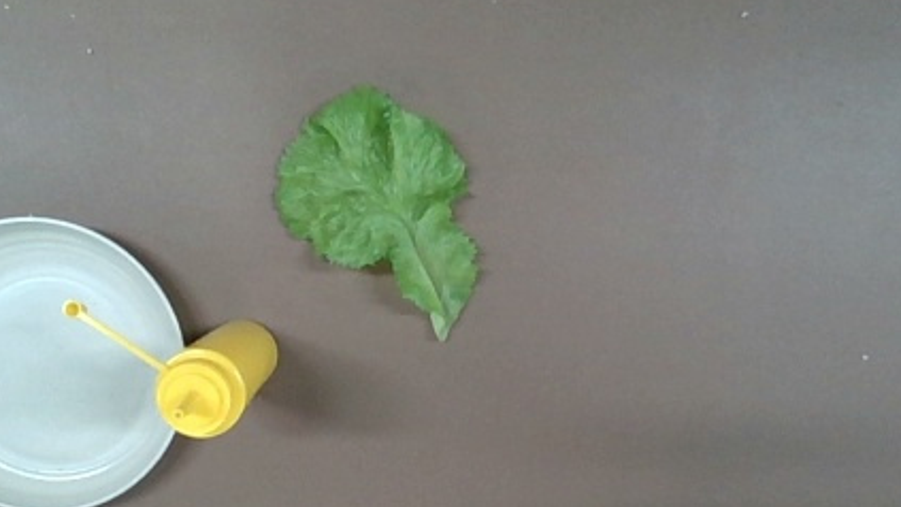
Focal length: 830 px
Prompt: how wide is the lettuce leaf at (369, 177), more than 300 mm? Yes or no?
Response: no

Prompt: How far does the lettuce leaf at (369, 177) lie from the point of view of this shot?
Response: 0.540 m from the camera.

